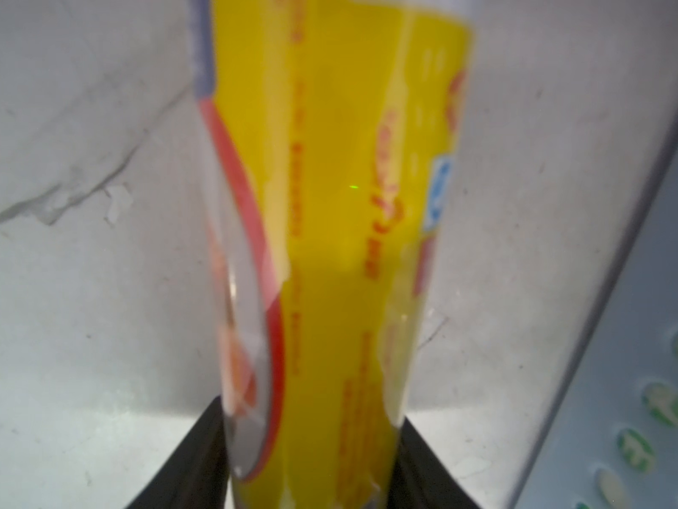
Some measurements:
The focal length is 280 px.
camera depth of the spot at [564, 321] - 4 in
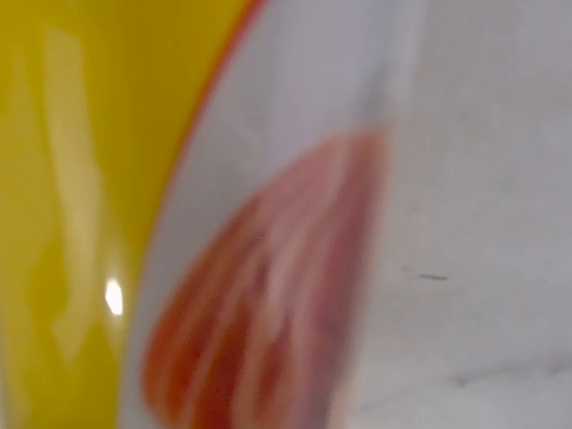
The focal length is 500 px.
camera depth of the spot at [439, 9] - 4 in
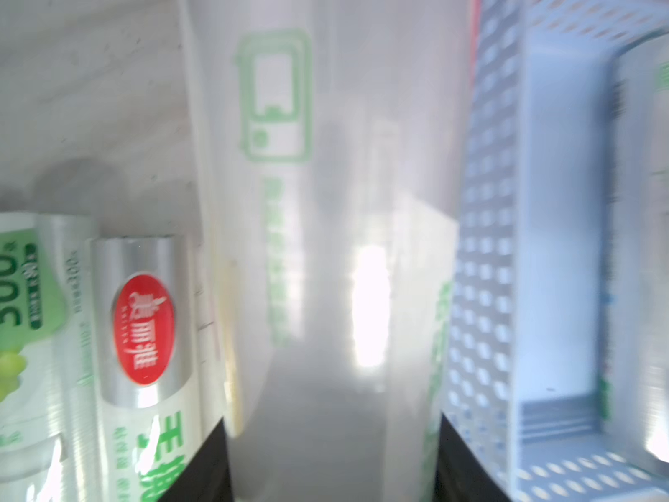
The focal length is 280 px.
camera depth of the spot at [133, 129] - 7 in
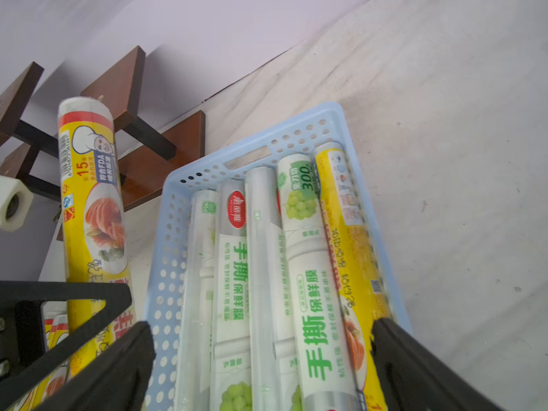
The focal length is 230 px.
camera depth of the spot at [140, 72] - 14 in
